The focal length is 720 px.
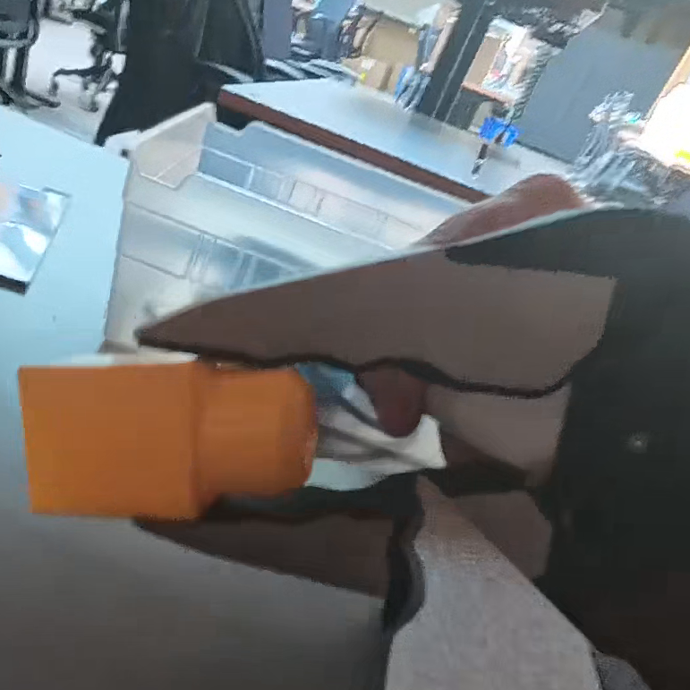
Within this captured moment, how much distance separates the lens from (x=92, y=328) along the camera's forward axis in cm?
41.5

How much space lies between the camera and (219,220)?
1.218ft

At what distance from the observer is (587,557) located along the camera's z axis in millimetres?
192

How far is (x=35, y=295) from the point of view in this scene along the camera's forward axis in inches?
16.66

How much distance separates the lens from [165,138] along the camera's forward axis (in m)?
0.438

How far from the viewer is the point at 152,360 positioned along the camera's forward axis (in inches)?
5.63

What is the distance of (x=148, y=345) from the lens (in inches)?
5.86
